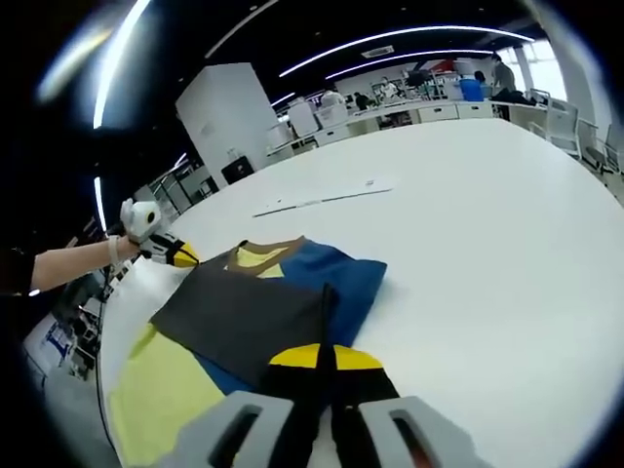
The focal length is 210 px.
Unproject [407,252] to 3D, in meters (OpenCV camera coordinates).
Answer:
(0.074, 0.002, 0.173)

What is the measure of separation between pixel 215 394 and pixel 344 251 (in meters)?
0.19

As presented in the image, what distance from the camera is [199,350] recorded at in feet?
0.54

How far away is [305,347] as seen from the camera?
0.316ft

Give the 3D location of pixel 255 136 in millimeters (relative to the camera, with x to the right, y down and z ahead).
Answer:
(-974, -1608, 2500)

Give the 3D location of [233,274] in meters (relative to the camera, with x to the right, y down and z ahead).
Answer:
(-0.120, 0.033, 0.251)

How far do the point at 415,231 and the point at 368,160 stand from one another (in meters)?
0.31

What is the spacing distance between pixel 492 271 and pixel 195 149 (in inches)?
146.97

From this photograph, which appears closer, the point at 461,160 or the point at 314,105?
the point at 461,160

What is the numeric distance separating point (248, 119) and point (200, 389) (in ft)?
10.36

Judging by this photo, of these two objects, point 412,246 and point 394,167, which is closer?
point 412,246

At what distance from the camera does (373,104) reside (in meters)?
3.93

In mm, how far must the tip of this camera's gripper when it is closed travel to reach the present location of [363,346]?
17

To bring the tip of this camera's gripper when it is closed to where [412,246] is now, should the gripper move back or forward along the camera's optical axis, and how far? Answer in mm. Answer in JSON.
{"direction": "forward", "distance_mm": 49}

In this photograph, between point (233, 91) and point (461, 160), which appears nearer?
point (461, 160)

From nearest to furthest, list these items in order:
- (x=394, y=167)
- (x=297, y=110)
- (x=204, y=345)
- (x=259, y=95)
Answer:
1. (x=204, y=345)
2. (x=394, y=167)
3. (x=297, y=110)
4. (x=259, y=95)

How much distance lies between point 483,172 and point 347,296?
0.28 meters

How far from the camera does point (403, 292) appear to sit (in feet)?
0.47

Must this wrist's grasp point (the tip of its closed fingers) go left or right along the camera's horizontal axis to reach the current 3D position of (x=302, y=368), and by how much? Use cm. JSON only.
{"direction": "left", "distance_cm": 2.0}

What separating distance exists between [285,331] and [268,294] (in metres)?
0.05

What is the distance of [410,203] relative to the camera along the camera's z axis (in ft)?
0.76

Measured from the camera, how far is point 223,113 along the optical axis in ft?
6.79

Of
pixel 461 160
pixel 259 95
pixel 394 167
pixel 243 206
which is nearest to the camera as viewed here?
pixel 461 160

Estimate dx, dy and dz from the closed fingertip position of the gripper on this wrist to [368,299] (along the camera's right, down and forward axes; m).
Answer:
(0.020, -0.019, 0.016)

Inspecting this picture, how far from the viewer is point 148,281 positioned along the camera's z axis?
0.46 m

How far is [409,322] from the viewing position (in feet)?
0.40

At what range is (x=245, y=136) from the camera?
237.6 cm
